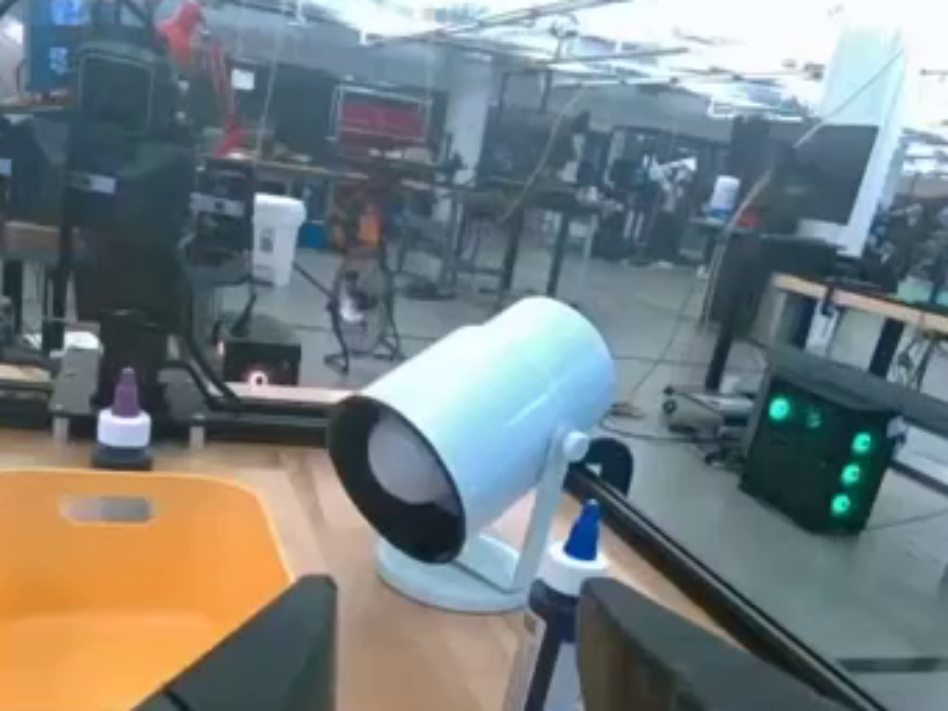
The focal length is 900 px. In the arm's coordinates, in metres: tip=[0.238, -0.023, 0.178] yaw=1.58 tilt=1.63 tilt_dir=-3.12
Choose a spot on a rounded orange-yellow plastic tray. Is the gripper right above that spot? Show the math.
Rounded orange-yellow plastic tray: at (118, 564)
Spot straight below the gripper: below the image
Gap right in the image ≈ -0.116 m
Gap up in the image ≈ 0.312 m
Image right, in the arm's axes = (cos(yaw), sin(yaw)) = (cos(1.58), sin(1.58)) = (-0.009, 1.000)
Image up, in the arm's axes = (-sin(yaw), cos(yaw)) = (-1.000, -0.009)
Move = gap right * image right + gap up * image up = -0.116 * (-0.009, 1.000) + 0.312 * (-1.000, -0.009) = (-0.311, -0.119) m
Goal = tip + move = (0.238, -0.023) + (-0.311, -0.119) = (-0.073, -0.142) m
Distance to move = sqrt((-0.311)^2 + (-0.119)^2) = 0.333 m
Lined up (within 0.02 m)? 0.333 >= 0.02, so no
